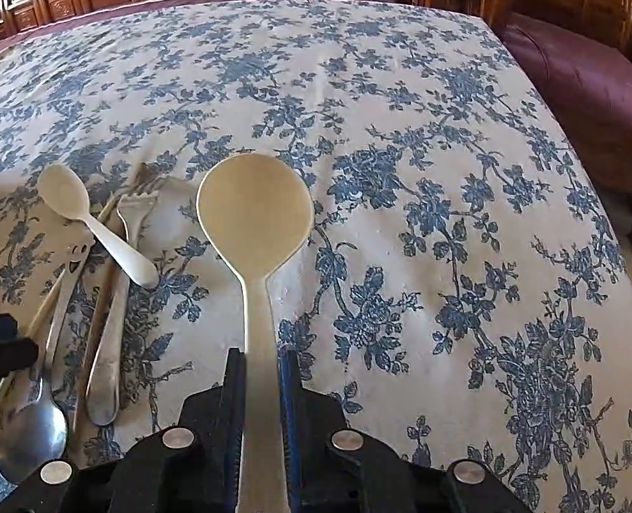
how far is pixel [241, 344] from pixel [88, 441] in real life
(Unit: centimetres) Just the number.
9.3
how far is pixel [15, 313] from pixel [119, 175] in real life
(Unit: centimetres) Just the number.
13.2
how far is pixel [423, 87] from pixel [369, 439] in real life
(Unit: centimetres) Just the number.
35.0
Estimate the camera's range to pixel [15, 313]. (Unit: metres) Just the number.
0.192
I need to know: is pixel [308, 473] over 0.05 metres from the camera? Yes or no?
Yes
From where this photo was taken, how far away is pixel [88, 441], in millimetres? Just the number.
151
